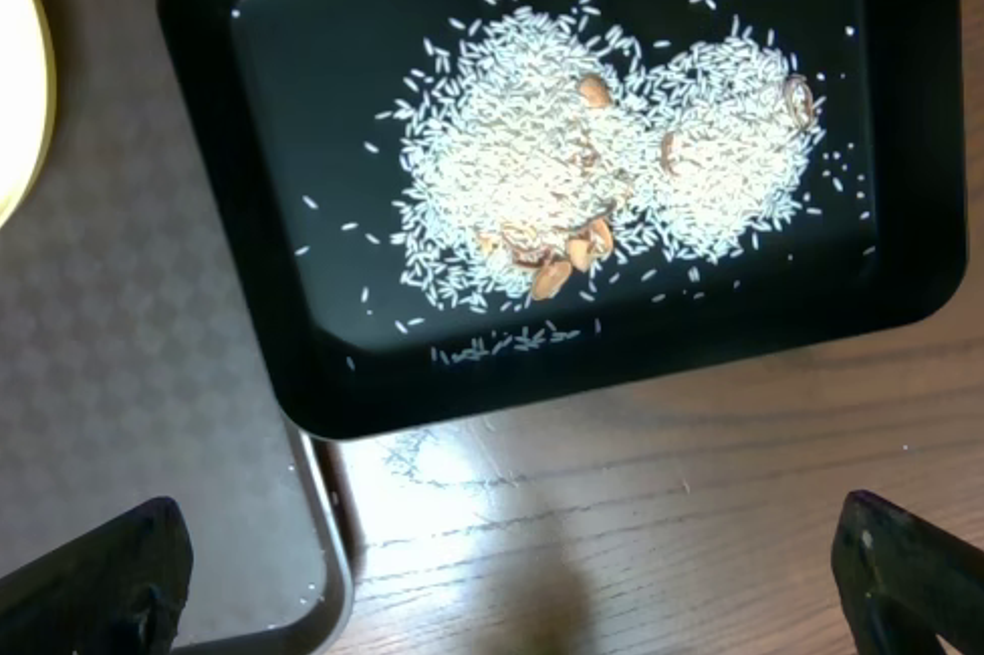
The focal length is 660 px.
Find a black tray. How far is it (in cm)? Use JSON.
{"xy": [295, 33], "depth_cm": 25.7}
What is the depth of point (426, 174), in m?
0.271
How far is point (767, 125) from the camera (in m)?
0.271
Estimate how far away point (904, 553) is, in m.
0.075
